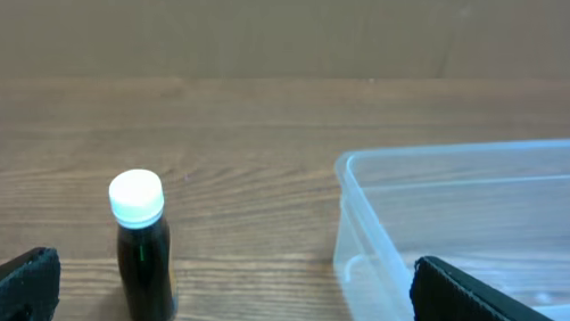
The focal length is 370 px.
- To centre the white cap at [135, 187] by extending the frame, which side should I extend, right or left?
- Left
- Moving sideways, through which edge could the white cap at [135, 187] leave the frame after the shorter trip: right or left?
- Left
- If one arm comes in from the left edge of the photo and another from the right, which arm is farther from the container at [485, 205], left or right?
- Left
